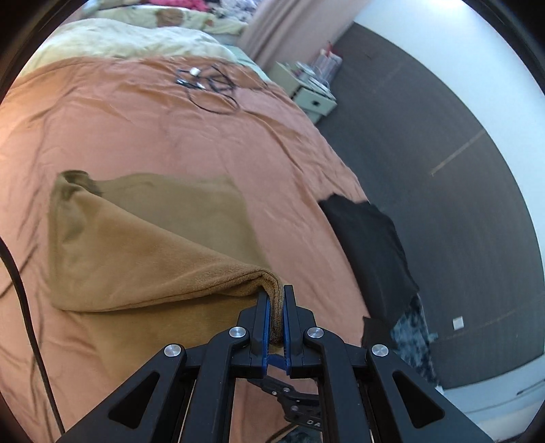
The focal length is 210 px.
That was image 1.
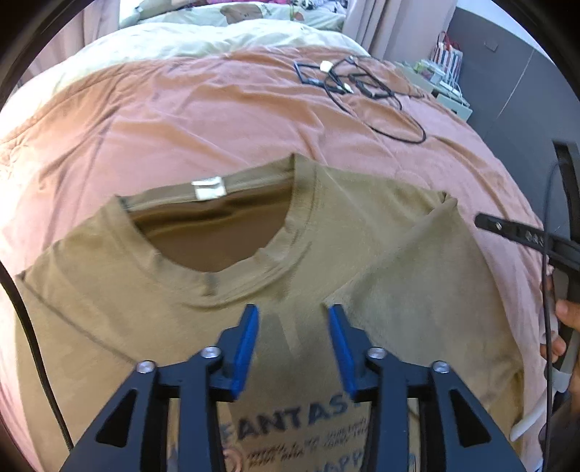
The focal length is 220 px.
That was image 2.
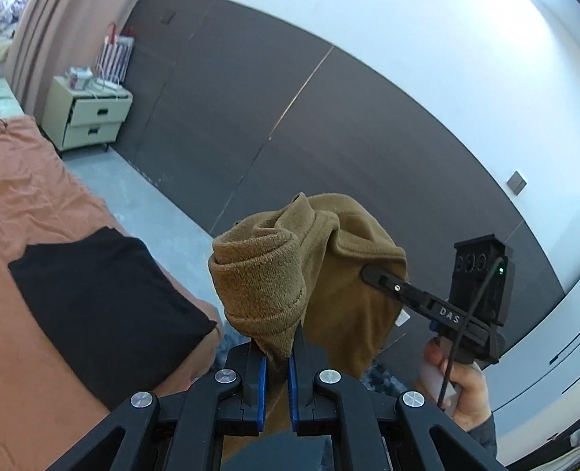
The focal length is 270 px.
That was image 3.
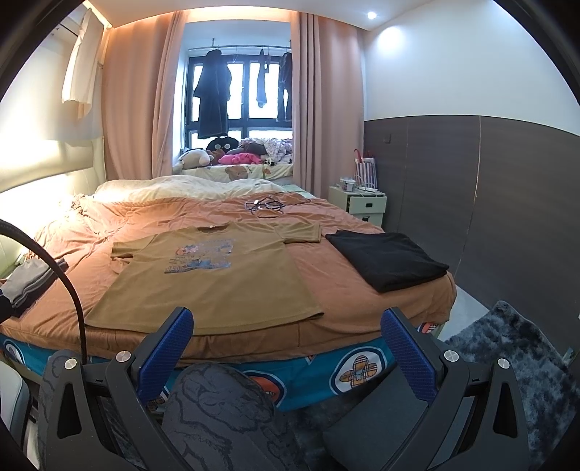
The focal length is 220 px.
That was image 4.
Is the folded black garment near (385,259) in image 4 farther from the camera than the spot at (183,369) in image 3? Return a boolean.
True

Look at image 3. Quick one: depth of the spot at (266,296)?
Approximately 91 millimeters.

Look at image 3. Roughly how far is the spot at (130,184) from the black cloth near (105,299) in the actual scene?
Approximately 1239 millimeters.

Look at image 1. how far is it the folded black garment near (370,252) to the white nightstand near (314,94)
Approximately 1245 millimeters.

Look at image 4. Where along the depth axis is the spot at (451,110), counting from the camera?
Approximately 1065 millimeters.

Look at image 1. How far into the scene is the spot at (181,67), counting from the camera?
Approximately 485 millimeters.

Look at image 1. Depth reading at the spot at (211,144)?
Approximately 417 millimeters.

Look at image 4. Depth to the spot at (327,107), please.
Approximately 1800 millimeters.

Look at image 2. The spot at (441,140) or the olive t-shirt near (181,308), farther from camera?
The spot at (441,140).

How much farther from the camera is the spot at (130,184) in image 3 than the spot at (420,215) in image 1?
235 millimeters.

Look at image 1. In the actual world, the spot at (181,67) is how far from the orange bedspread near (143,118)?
Approximately 327 millimeters.

